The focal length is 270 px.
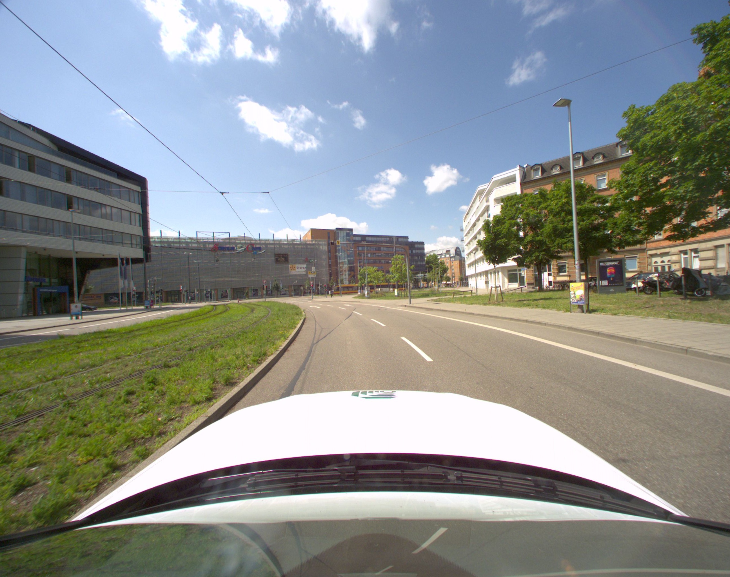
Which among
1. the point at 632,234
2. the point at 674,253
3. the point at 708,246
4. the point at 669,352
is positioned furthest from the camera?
the point at 674,253

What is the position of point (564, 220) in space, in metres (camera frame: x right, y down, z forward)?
(14.65, -4.91, 20.55)

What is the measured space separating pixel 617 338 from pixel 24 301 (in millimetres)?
53797

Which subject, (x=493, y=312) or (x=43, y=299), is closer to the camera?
(x=493, y=312)

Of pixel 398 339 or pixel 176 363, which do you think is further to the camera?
pixel 398 339

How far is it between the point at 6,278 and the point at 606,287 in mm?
59153

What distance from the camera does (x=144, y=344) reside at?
8797mm

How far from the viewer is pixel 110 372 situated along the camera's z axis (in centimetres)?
557

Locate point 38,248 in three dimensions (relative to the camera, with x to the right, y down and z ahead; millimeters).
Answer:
(-39972, -4572, 32879)

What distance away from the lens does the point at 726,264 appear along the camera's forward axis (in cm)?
2514

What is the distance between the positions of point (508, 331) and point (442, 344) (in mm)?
3122

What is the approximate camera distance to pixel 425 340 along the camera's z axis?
8006 mm

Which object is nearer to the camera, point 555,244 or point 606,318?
point 606,318

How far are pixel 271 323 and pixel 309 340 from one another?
491cm

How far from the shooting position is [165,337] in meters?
10.4

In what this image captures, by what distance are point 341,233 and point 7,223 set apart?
39.0 m

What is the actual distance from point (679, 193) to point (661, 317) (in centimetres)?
478

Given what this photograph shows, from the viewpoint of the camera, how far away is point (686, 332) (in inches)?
261

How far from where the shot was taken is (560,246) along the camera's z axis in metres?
20.5

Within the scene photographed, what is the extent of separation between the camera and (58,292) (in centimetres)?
3725

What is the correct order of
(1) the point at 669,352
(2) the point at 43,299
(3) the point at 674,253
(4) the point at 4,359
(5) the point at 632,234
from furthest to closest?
(2) the point at 43,299 > (3) the point at 674,253 > (5) the point at 632,234 > (4) the point at 4,359 > (1) the point at 669,352

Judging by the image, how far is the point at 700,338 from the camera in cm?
604

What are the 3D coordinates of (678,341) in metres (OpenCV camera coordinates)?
(6.85, 1.19, 6.07)
